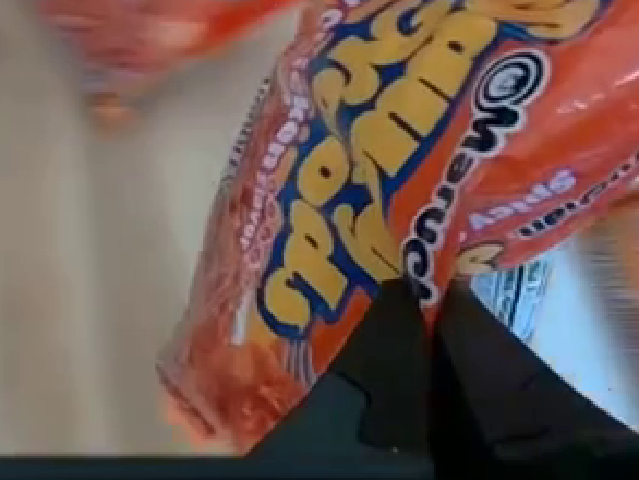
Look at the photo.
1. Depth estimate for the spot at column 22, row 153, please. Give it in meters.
About 0.318 m from the camera.
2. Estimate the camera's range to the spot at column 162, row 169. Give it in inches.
I'd say 12.8 in.
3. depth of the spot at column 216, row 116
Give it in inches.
Somewhere near 13.0 in.
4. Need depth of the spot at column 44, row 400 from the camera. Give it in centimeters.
30.6 cm or so.
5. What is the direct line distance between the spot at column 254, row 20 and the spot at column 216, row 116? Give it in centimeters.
Close to 5.7 cm.
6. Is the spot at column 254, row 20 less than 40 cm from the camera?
Yes
